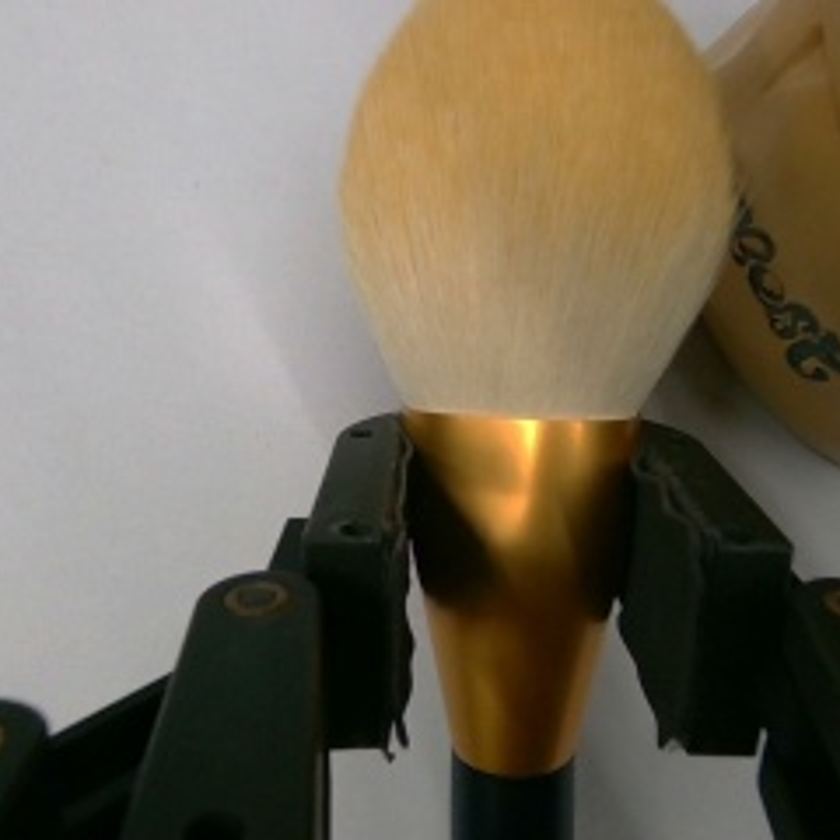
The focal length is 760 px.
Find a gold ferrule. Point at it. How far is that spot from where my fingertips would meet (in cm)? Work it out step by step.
Where the fingertips would meet: at (496, 464), depth ≈ 11.2 cm
Gold ferrule: at (516, 505), depth ≈ 8.1 cm
Forward = object depth − fingertip depth = 8.1 − 11.2 = -3.1 cm
Right of the fingertips ≈ 0.0 cm
Down from the fingertips ≈ 0.3 cm
Straight-line distance = √(forward² + right² + down²) = √((-3.1)² + 0.0² + 0.3²) = 3.1 cm
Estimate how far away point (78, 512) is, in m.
0.13
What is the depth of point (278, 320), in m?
0.14
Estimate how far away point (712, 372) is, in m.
0.14
